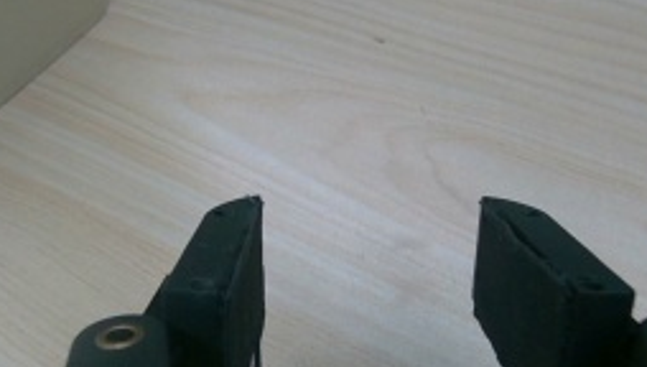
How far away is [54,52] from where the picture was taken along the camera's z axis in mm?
217

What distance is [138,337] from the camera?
6.7 centimetres

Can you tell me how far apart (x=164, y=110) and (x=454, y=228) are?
0.109 meters

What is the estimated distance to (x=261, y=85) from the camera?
0.668 feet

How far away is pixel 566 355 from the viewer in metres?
0.071

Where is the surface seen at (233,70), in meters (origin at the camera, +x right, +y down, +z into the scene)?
(-0.034, -0.042, 0.209)

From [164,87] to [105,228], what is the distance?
0.200 ft

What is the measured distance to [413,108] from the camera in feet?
0.630

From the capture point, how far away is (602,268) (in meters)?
0.074

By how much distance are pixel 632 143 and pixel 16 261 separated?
19.6 cm

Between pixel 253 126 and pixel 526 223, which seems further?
pixel 253 126

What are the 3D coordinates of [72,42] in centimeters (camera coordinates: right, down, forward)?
(-10.0, -5.6, 22.3)

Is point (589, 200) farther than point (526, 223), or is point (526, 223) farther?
point (589, 200)

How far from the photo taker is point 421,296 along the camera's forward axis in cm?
15.1

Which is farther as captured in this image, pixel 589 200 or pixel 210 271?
pixel 589 200

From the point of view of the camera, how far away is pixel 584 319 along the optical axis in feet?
0.228

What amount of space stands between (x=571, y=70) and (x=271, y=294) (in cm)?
13.3

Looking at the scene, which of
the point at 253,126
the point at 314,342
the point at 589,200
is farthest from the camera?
the point at 253,126

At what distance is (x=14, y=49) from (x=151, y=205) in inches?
3.28

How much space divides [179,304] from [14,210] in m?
0.133

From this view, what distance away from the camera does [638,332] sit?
0.068 m

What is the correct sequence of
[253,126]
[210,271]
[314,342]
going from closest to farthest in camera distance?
[210,271], [314,342], [253,126]

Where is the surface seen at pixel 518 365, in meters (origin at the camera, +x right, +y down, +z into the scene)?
(0.029, 0.027, 0.082)
